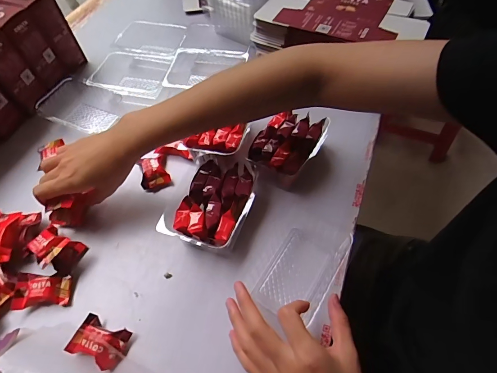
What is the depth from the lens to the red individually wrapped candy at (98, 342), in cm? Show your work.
Opposite edges: (76, 330), (125, 356)
Real size across the view ≈ 5.6 cm
Size in the image = √((125 − 76)² + (356 − 330)²) = 55 px
Focal length ≈ 310 px
Distance = focal length × real size ÷ size in the image = 310 × 5.6 ÷ 55 = 31.6 cm
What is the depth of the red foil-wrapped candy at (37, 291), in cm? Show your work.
Opposite edges: (14, 291), (72, 291)
Real size across the view ≈ 6.6 cm
Size in the image = 72 − 14 = 58 px
Distance = focal length × real size ÷ size in the image = 310 × 6.6 ÷ 58 = 35.3 cm
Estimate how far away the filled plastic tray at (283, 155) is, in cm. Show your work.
Opposite edges: (329, 118), (275, 183)
Real size across the view ≈ 11.3 cm
Size in the image = √((329 − 275)² + (183 − 118)²) = 85 px
Distance = focal length × real size ÷ size in the image = 310 × 11.3 ÷ 85 = 41.2 cm
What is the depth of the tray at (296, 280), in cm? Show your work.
Opposite edges: (326, 237), (272, 326)
Real size across the view ≈ 11.5 cm
Size in the image = √((326 − 272)² + (326 − 237)²) = 104 px
Distance = focal length × real size ÷ size in the image = 310 × 11.5 ÷ 104 = 34.3 cm
